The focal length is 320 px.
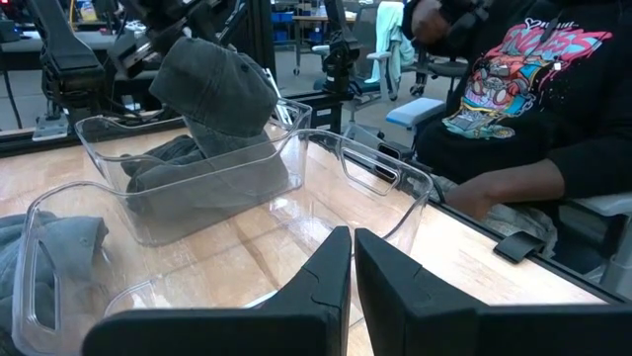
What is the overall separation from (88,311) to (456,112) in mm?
795

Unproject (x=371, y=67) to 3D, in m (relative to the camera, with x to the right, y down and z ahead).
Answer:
(0.456, -0.975, 2.750)

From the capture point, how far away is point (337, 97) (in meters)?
0.912

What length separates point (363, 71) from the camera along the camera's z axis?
282.5 centimetres

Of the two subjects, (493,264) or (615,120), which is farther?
(615,120)

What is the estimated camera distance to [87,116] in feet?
2.052

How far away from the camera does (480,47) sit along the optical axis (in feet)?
2.447

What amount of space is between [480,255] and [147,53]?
0.460 meters

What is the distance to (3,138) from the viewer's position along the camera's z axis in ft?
1.924

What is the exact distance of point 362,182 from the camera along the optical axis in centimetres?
48.6

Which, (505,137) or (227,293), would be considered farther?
(505,137)

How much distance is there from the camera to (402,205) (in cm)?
42.9

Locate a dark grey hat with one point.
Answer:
[212, 84]

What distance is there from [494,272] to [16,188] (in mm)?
641

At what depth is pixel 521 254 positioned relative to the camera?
1.114 ft

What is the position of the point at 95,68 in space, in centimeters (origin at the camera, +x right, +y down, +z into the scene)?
(-41.9, -21.0, 59.2)

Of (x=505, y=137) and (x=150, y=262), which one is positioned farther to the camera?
(x=505, y=137)
